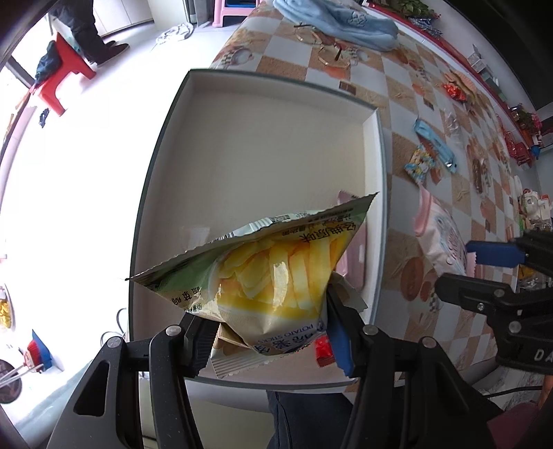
What is the depth separation between point <279, 92> and point <346, 91>, the farther of the two? Use m. Just the number.
0.030
How much distance separates the camera from the grey box seen at <283, 86>? Use m. Just the number.
0.182
Who's farther from the camera here, point <215, 307> or point <147, 204>?
point <147, 204>
Which is nearer to the camera, would you say: point <176, 172> or point <395, 217>?
point <176, 172>
